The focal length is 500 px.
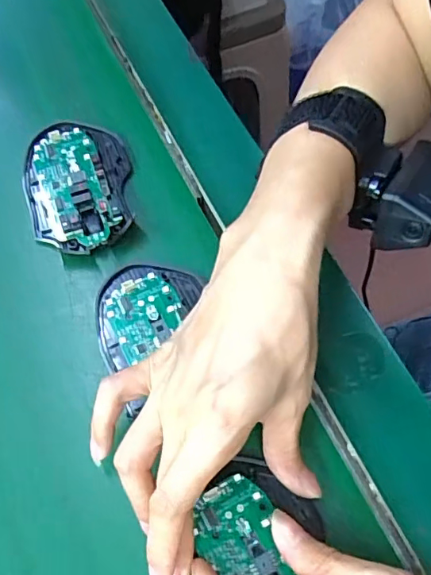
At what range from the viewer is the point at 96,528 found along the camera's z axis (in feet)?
0.854

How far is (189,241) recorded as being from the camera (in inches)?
13.40

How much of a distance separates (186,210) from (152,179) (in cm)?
3.6

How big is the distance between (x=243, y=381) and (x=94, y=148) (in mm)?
225

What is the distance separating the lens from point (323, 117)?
0.892ft

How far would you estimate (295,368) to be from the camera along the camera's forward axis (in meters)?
0.229

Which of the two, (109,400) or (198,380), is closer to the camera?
(198,380)

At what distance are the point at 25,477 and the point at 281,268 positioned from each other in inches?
7.30

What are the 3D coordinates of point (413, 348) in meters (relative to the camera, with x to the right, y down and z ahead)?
(0.173, 0.056, 0.451)

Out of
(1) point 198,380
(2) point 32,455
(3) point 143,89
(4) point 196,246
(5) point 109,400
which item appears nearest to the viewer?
(1) point 198,380

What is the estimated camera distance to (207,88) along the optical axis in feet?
1.343

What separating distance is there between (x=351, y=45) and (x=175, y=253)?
0.156m

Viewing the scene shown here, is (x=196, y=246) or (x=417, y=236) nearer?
(x=417, y=236)

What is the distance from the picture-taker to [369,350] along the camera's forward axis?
0.300 metres

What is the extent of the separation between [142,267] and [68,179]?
8.5 cm

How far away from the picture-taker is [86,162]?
1.171ft

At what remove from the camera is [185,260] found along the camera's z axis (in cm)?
33.1

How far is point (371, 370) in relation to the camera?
29.6 centimetres

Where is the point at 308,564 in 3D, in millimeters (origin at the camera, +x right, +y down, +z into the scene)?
(43, 128, 221)

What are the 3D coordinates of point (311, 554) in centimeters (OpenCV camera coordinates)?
(4.4, 12.5, 22.4)

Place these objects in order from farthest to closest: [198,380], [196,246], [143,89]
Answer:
[143,89]
[196,246]
[198,380]

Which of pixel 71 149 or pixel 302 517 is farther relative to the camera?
pixel 71 149

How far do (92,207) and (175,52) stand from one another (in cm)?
16.3
